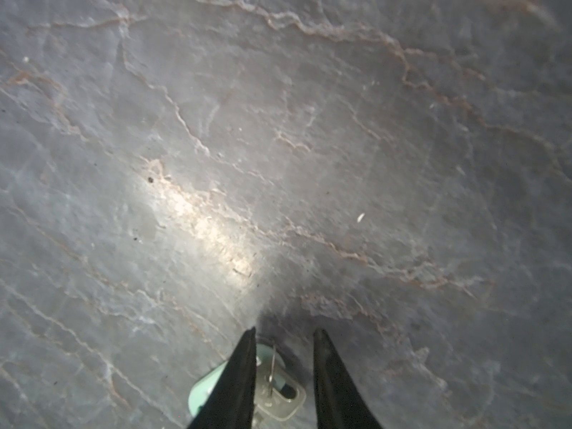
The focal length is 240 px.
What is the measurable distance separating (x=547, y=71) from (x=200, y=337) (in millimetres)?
156

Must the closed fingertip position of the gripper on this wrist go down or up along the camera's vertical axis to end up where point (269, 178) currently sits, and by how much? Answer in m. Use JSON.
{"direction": "up", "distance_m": 0.060}

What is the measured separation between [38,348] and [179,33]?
151mm

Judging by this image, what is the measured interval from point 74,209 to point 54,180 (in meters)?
0.01

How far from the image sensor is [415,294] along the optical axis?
0.09m

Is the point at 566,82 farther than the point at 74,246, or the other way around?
the point at 74,246

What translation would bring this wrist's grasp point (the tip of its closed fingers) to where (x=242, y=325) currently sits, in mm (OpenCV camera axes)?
(-16, -4, 7)

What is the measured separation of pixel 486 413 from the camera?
96 mm

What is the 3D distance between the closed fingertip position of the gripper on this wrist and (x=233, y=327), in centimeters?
2.2

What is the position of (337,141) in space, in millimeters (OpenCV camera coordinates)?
(19, -25, 87)

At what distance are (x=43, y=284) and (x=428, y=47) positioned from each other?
0.18 m

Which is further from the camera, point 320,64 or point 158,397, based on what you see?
point 158,397

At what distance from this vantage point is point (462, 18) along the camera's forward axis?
7.7cm

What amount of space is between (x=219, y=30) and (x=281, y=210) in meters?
0.07

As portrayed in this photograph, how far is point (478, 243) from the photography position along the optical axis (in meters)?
0.09

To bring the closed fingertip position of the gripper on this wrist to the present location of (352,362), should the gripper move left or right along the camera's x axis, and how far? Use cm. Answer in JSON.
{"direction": "right", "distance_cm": 2.8}

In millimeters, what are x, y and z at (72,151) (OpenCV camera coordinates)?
(-91, -25, 101)

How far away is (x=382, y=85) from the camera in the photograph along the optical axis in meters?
0.08

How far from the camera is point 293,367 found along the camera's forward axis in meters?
0.10

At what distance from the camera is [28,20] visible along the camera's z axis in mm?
95

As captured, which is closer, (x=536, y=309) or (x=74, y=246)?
(x=536, y=309)

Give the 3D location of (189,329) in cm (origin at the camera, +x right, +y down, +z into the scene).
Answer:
(-4.2, 4.7, 10.6)

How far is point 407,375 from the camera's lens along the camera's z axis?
9.7 cm

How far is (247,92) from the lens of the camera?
8.9 cm

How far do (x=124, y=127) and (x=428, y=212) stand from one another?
12.2 centimetres
